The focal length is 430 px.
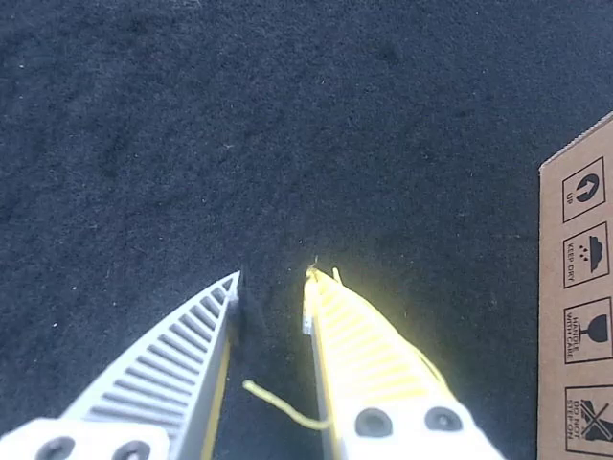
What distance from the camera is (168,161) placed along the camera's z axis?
0.194 metres

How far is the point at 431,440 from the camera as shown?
7.1 cm

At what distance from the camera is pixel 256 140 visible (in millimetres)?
206

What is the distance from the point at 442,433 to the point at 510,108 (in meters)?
0.218

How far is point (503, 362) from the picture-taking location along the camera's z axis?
0.614 feet

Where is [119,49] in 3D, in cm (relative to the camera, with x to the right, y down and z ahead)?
(-8.5, -8.4, 21.1)

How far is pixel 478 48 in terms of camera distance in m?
0.256

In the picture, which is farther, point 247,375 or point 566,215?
point 566,215

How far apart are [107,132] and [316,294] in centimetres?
12.8

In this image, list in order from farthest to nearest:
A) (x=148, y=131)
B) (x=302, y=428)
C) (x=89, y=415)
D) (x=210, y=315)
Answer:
(x=148, y=131) > (x=302, y=428) > (x=210, y=315) > (x=89, y=415)

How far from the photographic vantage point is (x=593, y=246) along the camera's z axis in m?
0.180

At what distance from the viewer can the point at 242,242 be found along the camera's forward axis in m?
0.187

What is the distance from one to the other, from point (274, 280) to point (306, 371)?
38 mm

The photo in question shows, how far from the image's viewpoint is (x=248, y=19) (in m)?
0.233

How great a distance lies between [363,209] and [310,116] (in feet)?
0.178

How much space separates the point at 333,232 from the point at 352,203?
1.8 centimetres

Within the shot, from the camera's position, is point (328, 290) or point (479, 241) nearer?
point (328, 290)

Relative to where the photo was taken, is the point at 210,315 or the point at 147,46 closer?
the point at 210,315

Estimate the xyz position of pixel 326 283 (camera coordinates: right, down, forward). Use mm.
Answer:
(9, 18, 130)

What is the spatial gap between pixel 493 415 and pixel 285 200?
124mm

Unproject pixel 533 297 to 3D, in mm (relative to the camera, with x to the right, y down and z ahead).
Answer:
(109, 34, 202)

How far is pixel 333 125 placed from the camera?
217 mm

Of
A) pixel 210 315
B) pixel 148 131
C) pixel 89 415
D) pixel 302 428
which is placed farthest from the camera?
pixel 148 131
